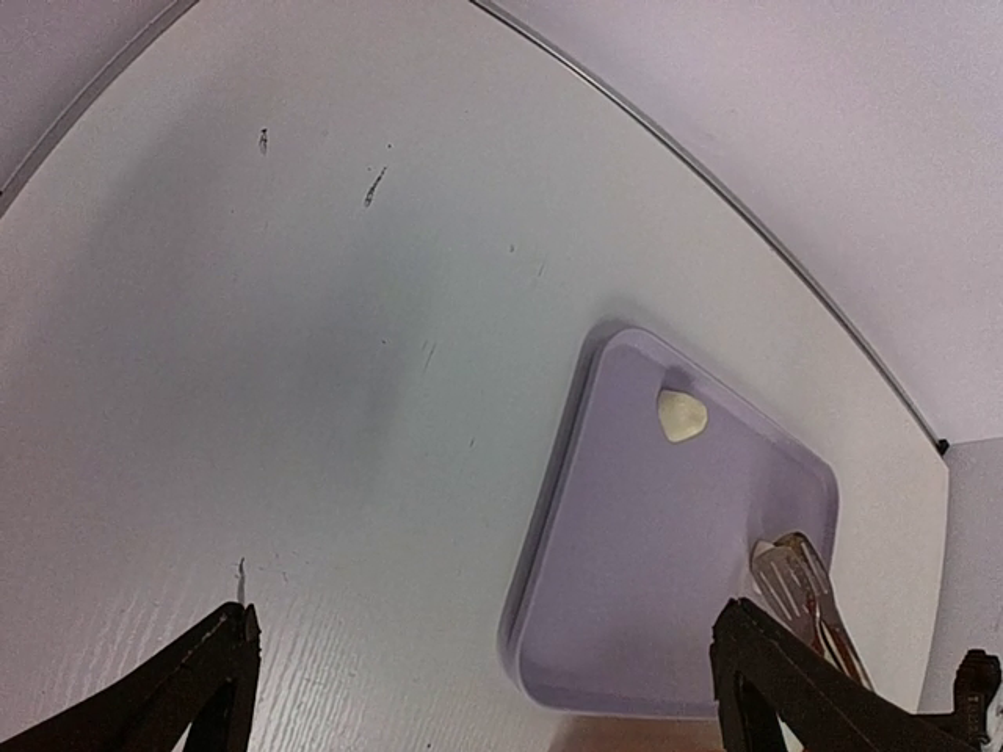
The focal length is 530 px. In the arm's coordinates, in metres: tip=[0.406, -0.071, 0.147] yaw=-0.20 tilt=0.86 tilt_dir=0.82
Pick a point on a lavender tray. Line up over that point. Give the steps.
Lavender tray: pixel (649, 524)
Where the gripper would land: (317, 562)
Offset right in the picture ≈ 0.189 m
Offset up in the picture ≈ 0.013 m
Picture right, in the arm's axes = (cos(yaw), sin(yaw)) = (cos(-0.20), sin(-0.20)) = (0.980, -0.199)
Picture up, in the arm's axes = (-sin(yaw), cos(yaw)) = (0.199, 0.980)
Move = offset right * picture right + offset up * picture up = 0.189 * (0.980, -0.199) + 0.013 * (0.199, 0.980) = (0.188, -0.025) m
Goal = tip + move = (0.406, -0.071) + (0.188, -0.025) = (0.594, -0.096) m
Length of the move = sqrt(0.188^2 + (-0.025)^2) = 0.190 m
Lined up already (within 0.02 m)? 0.190 >= 0.02, so no
